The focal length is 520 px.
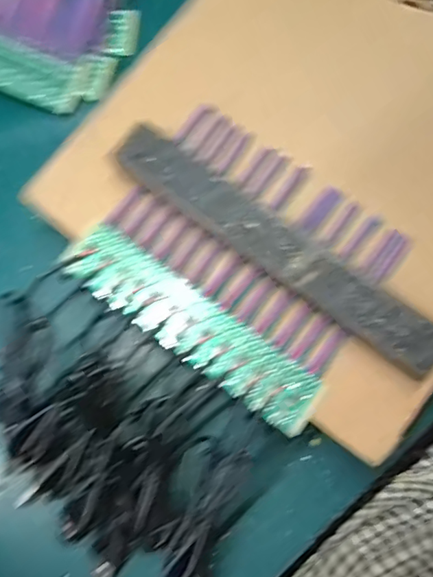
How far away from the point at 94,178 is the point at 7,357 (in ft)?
0.39

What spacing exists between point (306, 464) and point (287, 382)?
60 millimetres

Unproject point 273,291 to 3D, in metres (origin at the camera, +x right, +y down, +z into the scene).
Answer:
(0.032, 0.002, 0.290)

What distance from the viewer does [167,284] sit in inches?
11.69

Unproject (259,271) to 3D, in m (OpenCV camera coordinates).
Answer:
(0.024, -0.009, 0.291)

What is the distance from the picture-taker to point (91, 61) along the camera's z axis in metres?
0.37

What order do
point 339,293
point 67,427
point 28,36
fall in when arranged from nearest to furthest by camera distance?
point 339,293 < point 67,427 < point 28,36

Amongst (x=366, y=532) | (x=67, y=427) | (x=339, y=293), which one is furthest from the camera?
(x=366, y=532)

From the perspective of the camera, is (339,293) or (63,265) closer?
(339,293)

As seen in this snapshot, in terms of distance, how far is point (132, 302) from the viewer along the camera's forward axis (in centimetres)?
29.7

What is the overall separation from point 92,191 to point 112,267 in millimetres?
48

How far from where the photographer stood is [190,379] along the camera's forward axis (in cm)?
28.5

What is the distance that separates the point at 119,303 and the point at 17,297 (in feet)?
0.25

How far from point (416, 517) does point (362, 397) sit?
0.12m

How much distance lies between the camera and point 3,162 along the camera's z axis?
1.188ft

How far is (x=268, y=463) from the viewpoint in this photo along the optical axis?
30.1cm

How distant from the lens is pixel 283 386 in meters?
0.28

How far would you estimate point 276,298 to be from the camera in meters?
0.29

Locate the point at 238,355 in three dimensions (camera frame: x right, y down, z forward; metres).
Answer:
(0.012, 0.037, 0.284)

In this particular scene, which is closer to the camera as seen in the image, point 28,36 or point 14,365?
point 14,365

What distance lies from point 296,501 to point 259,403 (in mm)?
73

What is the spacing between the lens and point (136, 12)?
1.242ft

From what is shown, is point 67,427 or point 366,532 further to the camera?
point 366,532
